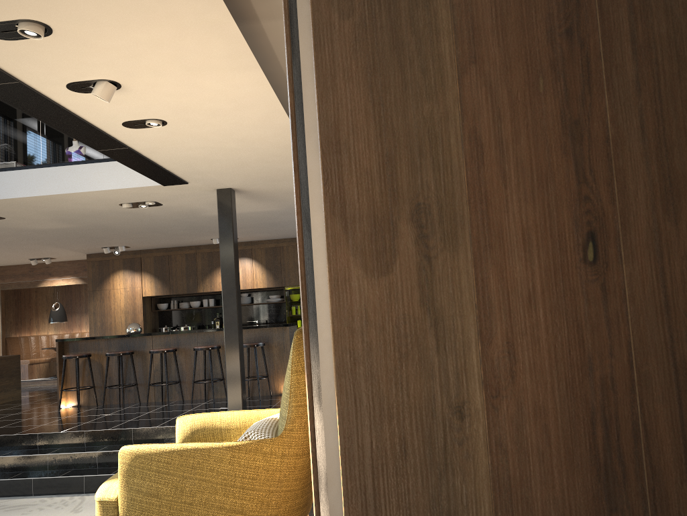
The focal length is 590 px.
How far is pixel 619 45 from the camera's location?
4.05ft

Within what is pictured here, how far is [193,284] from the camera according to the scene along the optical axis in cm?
1198

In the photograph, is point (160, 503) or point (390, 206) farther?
point (160, 503)

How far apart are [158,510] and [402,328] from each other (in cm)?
159

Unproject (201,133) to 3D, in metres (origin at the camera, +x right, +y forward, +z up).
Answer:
(-1.17, 4.91, 1.10)

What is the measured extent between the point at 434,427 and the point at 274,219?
843 cm

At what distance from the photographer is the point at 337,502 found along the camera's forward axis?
4.06 feet

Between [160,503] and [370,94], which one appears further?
[160,503]

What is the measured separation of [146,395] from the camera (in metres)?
8.96

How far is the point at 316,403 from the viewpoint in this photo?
1.39m

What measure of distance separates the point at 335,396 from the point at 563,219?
0.59m

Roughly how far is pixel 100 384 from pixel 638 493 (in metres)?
9.04

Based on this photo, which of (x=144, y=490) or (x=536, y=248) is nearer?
(x=536, y=248)

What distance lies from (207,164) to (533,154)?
5053mm

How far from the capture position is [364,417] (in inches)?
48.3

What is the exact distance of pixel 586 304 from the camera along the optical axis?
1205 mm

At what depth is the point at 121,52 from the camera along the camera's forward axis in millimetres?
3375

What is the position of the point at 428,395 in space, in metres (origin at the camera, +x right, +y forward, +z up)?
(0.17, 1.22, -0.26)

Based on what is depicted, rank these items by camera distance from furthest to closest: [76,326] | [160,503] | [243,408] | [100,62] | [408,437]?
[76,326]
[243,408]
[100,62]
[160,503]
[408,437]

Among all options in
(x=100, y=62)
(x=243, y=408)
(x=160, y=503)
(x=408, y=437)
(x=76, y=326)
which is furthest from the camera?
(x=76, y=326)

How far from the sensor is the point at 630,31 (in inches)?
48.6

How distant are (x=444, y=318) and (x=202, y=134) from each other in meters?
4.15

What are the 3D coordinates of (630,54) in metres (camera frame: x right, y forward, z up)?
(0.60, 1.23, 0.44)
